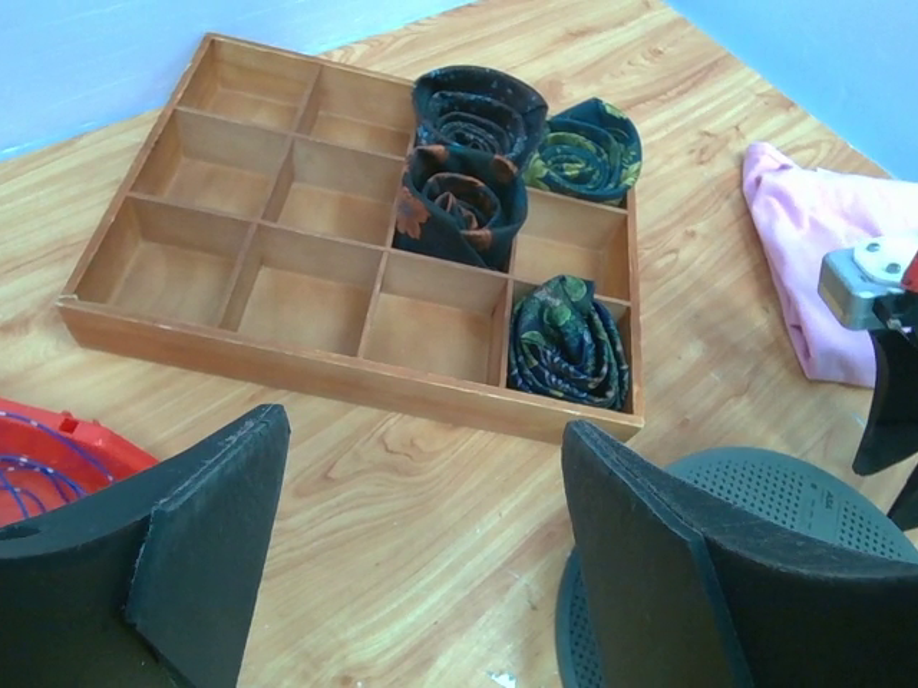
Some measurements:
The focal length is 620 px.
**How far are the gripper fingertips from the perforated dark grey spool? Report lengths in centimeters. Answer in a sentence.**
It's 27.3 cm.

**What left-right shift would put the TCP in line with the wooden divided tray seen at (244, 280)? Report lengths in centimeters. Tell me briefly.**
Maybe 11.9 cm to the left.

**How much more forward travel do the fingers need to be level with the wooden divided tray? Report lengths in centimeters. Tell me briefly.**
20.3 cm more.

